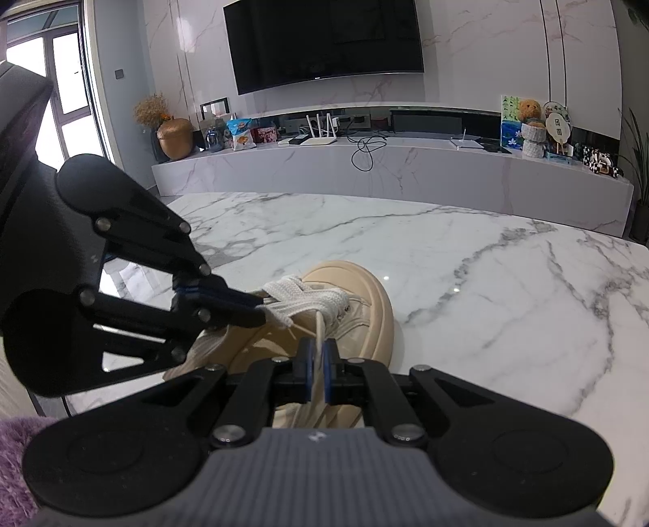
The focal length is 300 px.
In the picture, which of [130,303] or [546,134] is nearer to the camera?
[130,303]

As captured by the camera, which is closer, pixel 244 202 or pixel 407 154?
pixel 244 202

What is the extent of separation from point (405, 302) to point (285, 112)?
6.118ft

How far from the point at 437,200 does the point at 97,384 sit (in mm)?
1588

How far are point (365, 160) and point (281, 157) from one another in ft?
1.682

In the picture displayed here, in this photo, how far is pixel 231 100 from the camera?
191.5cm

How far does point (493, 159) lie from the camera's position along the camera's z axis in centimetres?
120.4

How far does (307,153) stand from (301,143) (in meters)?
0.128

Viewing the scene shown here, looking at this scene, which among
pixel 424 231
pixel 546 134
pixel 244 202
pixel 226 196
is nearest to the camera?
pixel 424 231

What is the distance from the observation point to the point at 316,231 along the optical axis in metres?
0.493

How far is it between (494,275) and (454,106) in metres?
1.464

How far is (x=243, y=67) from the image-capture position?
1610mm

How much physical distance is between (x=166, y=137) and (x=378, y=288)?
243.6 cm

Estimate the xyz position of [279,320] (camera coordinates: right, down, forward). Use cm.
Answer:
(-2.4, 2.8, 17.8)

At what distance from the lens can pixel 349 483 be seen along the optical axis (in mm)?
40

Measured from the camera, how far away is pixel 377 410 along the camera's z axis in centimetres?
6.8

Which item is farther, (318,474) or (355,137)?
(355,137)

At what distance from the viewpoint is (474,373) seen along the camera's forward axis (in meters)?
0.233

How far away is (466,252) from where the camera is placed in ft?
1.270

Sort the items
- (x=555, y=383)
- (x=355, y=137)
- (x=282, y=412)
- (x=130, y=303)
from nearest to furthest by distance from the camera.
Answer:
(x=130, y=303), (x=282, y=412), (x=555, y=383), (x=355, y=137)

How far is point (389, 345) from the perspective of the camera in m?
0.244

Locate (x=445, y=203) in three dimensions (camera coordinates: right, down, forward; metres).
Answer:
(0.649, -0.360, 1.445)

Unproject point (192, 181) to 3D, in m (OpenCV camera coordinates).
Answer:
(-0.992, -0.721, 2.170)
